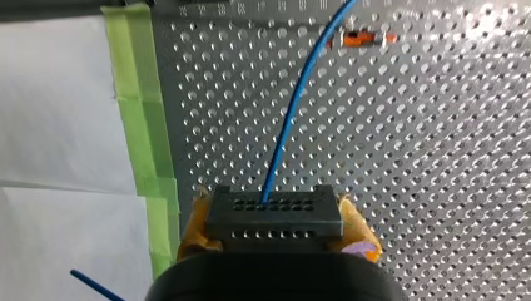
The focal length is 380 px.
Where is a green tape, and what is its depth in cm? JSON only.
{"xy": [128, 20], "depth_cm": 39.1}
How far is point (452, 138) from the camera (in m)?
0.392
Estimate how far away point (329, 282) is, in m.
0.077
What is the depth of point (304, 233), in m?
0.116
